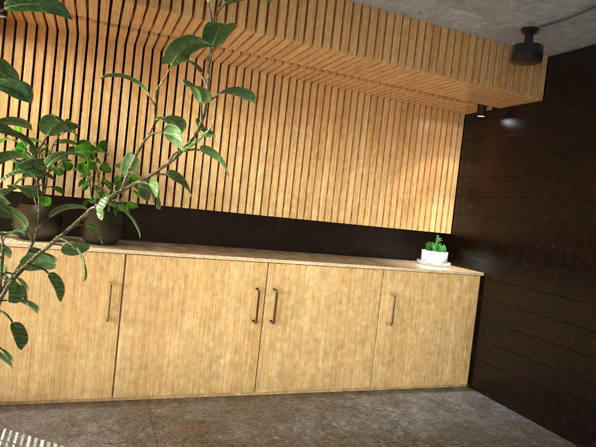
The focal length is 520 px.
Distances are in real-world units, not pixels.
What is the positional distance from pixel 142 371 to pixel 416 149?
12.2 ft

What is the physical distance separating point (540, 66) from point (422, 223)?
6.67ft

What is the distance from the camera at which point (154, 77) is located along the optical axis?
478 cm

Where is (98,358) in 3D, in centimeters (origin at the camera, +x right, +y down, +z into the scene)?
(-162, 110, 420)

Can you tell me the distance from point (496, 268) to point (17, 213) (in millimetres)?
4535

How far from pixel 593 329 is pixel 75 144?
15.2ft

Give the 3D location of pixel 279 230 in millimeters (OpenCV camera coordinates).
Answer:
(-204, 72, 5562)

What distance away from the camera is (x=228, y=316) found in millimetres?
4585

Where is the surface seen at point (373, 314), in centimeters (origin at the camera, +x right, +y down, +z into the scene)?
(75, 91, 514)

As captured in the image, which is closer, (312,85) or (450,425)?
(450,425)

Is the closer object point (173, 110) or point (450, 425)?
point (450, 425)

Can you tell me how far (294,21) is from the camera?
405cm

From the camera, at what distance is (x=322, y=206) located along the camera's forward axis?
5511mm

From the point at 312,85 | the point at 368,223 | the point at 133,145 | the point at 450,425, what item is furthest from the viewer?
the point at 368,223

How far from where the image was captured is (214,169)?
16.6 ft

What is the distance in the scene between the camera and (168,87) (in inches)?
190

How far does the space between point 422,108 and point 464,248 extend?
1.68 metres

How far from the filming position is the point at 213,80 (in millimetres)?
4986

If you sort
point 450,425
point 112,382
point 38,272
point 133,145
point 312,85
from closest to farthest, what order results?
point 38,272 → point 112,382 → point 450,425 → point 133,145 → point 312,85

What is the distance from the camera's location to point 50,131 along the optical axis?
2634 mm

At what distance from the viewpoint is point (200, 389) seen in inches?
179

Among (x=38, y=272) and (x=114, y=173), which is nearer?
(x=38, y=272)

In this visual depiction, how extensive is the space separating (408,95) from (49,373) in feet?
14.0
